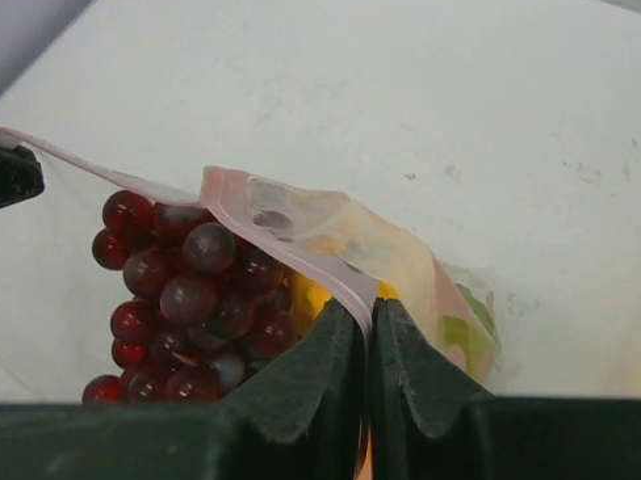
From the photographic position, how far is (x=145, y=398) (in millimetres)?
228

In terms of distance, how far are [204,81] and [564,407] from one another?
0.620 meters

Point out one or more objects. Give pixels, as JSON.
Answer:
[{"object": "pinkish zipper strip", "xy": [327, 280]}]

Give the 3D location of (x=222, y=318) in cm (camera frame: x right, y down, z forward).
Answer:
(-3.7, 3.0, 22.3)

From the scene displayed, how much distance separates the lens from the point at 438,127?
0.536 m

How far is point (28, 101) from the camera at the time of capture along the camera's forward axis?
642 millimetres

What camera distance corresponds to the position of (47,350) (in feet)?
1.681

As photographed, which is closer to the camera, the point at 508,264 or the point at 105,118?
the point at 508,264

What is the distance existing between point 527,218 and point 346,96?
218 millimetres

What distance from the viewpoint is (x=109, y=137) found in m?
0.601

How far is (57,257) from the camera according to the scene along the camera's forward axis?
55.1 cm

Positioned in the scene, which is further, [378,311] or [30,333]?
[30,333]

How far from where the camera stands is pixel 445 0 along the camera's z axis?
1.983 feet

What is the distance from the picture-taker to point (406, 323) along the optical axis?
0.381ft

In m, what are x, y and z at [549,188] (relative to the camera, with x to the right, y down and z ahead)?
(0.204, -0.046, 0.490)

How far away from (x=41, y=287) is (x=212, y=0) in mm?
363

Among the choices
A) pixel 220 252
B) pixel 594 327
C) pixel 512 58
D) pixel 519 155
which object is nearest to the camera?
pixel 220 252

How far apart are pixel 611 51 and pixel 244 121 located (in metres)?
0.373
